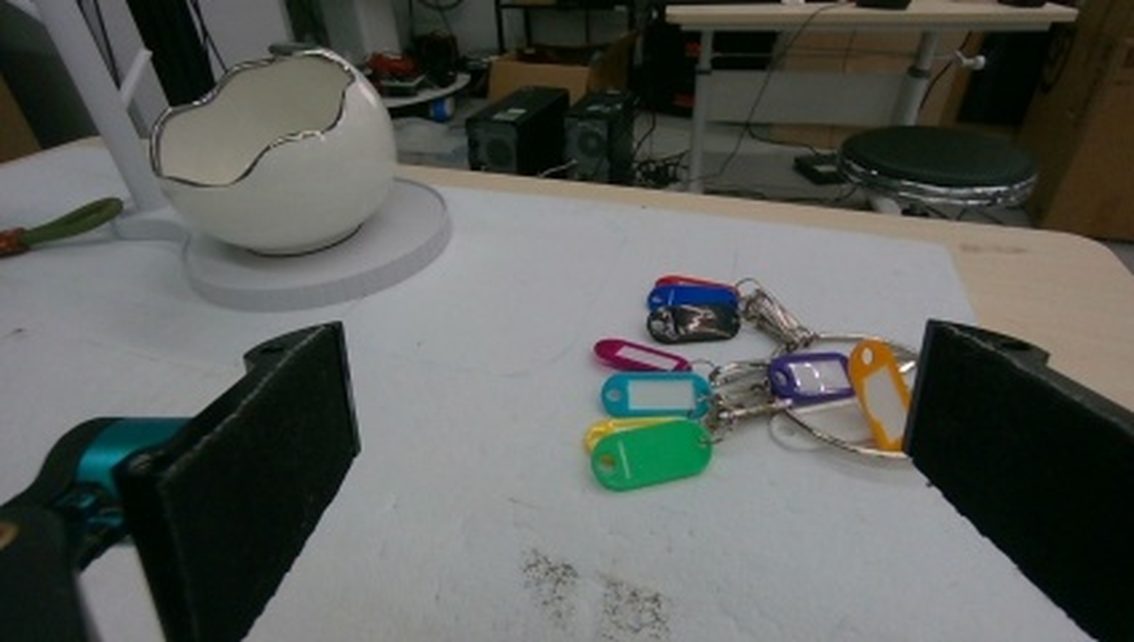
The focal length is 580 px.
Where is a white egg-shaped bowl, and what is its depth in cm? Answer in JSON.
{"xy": [274, 153], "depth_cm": 28.9}
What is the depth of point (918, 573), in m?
0.187
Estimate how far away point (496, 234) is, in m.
0.395
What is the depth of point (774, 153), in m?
2.309
